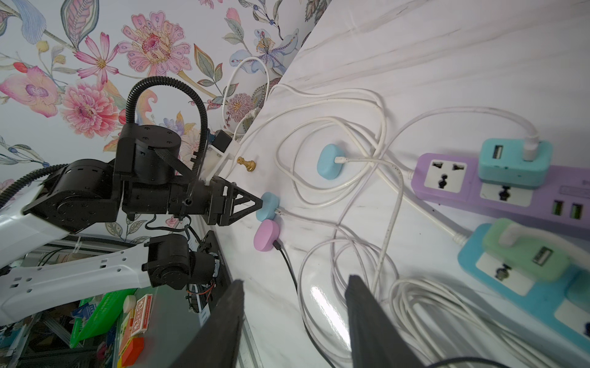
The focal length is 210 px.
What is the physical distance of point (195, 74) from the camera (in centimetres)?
58.9

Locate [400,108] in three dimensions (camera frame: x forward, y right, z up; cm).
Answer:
(33.4, 18.3, 10.4)

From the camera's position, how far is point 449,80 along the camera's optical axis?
30.0 cm

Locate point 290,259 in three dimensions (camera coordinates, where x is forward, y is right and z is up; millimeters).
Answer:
(365, 5, -137)

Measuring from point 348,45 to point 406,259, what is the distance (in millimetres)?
442

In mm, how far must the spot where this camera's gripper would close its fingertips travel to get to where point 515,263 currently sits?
176

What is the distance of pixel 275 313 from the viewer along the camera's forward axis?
13.65 inches

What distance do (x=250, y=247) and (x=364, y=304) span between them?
15.70 inches

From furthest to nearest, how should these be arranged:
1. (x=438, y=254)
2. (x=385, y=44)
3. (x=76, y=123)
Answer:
(x=76, y=123), (x=385, y=44), (x=438, y=254)

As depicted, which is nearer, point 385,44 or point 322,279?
point 322,279

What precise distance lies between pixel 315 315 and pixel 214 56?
0.64m

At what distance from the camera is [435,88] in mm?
309

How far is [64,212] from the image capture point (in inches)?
9.47

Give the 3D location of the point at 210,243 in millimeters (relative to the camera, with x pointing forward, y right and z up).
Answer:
(526, -199, -159)

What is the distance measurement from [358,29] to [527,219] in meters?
0.46

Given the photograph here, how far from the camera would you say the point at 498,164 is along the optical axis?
0.572 feet

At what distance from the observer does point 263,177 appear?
507 mm

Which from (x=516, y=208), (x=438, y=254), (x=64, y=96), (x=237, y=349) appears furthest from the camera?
(x=64, y=96)

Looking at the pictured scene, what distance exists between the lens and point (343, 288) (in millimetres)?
284

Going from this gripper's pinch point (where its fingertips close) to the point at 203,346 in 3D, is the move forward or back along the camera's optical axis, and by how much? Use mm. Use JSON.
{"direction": "back", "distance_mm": 34}

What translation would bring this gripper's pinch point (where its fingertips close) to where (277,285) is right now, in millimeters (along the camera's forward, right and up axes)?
(268, -19, -129)

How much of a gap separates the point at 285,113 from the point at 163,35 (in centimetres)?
35.1

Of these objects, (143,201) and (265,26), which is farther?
(265,26)

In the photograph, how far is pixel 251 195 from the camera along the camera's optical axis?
36.0 cm

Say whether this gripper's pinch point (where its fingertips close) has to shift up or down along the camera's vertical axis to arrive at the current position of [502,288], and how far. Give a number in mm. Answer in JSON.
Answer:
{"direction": "down", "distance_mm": 40}

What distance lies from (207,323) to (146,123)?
0.66m
